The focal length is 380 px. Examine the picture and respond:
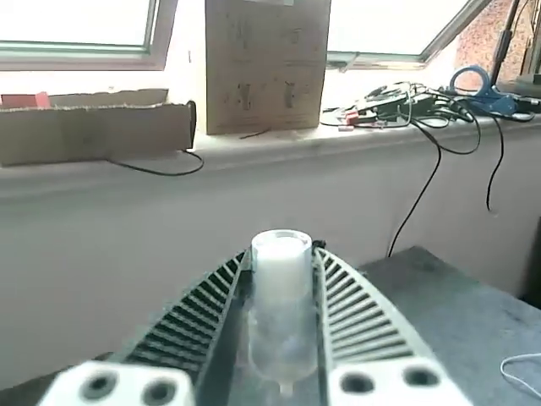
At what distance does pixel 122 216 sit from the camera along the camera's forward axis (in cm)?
44.3

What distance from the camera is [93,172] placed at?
380mm

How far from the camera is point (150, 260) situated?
18.98 inches

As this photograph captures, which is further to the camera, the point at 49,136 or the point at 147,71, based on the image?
the point at 147,71

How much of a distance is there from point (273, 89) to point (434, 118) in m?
0.328

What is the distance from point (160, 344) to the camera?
88 mm

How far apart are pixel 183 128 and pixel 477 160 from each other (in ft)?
2.148

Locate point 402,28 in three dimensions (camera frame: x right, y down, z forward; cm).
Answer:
(33.9, -44.6, 97.9)

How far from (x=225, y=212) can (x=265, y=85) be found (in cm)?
17.9

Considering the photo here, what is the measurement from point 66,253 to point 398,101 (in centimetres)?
54.2

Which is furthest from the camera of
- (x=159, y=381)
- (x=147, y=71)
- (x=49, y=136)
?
(x=147, y=71)

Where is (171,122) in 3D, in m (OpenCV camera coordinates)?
(-0.098, -0.080, 0.379)

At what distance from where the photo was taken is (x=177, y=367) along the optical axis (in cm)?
8.3

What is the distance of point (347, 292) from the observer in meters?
0.104

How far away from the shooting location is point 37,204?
1.283ft

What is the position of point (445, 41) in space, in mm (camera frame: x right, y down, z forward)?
(482, -442, 1052)

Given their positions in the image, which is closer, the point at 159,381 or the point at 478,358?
the point at 159,381

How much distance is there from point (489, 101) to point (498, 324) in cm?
42.8

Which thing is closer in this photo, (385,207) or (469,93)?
(385,207)

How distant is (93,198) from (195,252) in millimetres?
150

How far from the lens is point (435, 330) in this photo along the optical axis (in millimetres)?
552

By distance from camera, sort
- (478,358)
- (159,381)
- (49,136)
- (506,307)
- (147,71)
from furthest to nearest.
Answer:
(147,71), (506,307), (478,358), (49,136), (159,381)

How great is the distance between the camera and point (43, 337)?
441mm
